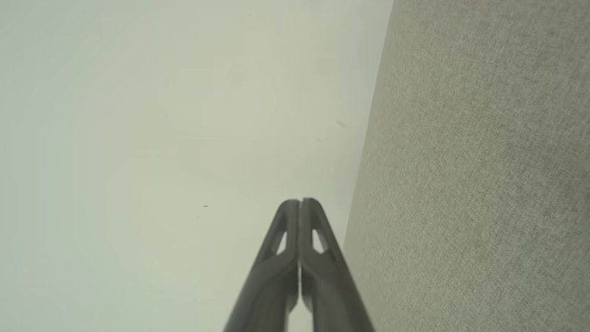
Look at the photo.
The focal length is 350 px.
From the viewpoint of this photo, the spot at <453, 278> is 0.214m away.
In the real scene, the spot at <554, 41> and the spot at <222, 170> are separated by 0.472m, point to point.
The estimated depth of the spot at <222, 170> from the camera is 0.561m.
